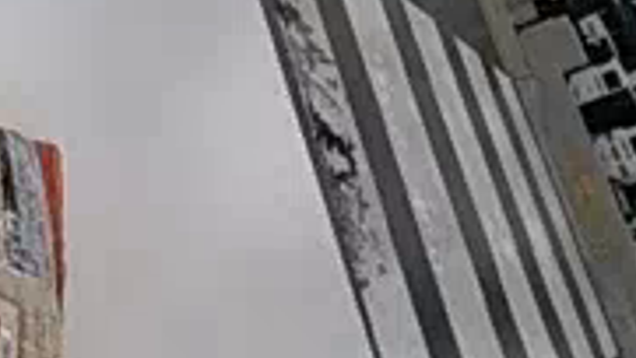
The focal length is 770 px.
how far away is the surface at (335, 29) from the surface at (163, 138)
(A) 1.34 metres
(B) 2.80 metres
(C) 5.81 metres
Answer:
B
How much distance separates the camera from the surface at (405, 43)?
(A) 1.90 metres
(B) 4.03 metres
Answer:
B
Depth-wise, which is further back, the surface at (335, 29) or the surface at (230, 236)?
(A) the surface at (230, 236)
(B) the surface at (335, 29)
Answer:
B
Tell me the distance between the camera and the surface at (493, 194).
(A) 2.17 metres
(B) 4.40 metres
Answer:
B
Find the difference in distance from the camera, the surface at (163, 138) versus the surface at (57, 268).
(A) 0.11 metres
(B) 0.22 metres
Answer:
A
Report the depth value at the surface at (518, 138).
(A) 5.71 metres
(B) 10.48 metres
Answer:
A
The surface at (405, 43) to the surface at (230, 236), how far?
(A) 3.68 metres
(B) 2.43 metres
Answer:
A
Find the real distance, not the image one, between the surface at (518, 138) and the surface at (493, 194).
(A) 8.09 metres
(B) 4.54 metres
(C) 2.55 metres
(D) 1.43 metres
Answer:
D
